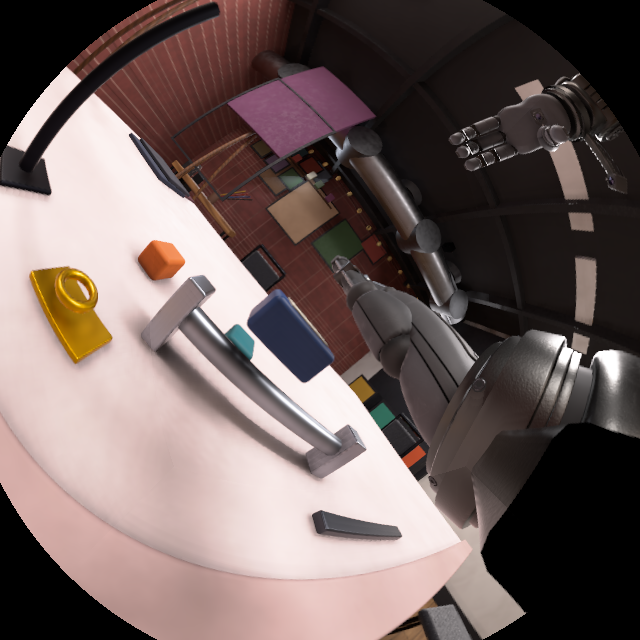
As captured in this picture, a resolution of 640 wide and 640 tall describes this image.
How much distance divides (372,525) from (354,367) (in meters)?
4.903

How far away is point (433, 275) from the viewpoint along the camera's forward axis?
2754mm

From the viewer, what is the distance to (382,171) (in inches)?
85.18

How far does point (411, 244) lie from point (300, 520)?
3.022 metres

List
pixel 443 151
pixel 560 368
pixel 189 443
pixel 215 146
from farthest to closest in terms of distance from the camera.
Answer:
pixel 215 146 > pixel 443 151 > pixel 189 443 > pixel 560 368

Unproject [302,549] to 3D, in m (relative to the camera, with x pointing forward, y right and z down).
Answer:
(0.096, -0.013, 0.173)

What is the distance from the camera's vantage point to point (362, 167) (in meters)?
2.218

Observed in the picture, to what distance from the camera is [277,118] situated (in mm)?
1506

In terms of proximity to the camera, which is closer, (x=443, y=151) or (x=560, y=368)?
(x=560, y=368)

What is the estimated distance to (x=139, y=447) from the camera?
0.074 metres

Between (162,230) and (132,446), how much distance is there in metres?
0.400

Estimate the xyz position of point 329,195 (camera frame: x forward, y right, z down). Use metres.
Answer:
(3.779, 0.187, -2.454)

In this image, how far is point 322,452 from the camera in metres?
0.214

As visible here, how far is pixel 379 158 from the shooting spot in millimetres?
2098

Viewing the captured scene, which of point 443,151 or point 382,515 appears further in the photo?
point 443,151

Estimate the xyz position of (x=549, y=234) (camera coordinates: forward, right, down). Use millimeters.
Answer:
(1141, 2279, -849)

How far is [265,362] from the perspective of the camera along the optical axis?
1.252 ft

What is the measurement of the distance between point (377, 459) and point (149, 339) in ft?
2.066

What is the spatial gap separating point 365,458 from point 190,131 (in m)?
4.689

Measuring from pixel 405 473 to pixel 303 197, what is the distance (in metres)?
4.380

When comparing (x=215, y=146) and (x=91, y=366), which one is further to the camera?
(x=215, y=146)

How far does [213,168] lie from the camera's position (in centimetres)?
324.7

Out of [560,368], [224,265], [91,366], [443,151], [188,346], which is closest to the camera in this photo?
[560,368]
